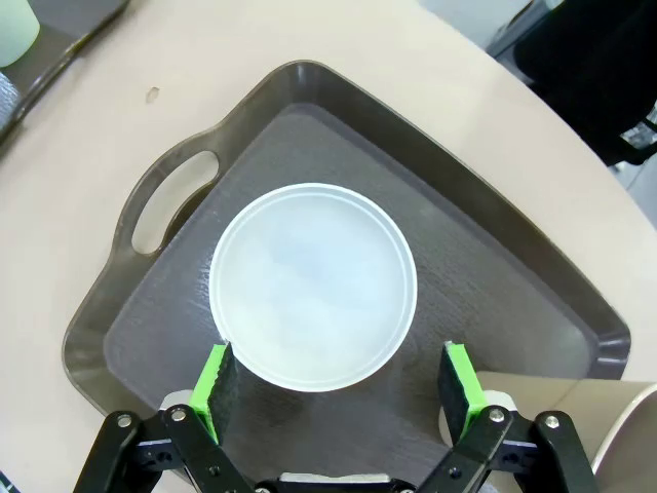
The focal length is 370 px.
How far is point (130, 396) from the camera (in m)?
0.218
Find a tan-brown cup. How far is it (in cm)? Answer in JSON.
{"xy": [606, 431], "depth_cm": 9.7}
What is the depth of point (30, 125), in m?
0.238
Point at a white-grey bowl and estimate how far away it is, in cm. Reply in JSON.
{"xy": [313, 298], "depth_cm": 22.9}
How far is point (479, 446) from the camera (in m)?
0.080
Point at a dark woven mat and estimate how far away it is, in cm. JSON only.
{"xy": [482, 298], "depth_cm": 26.2}
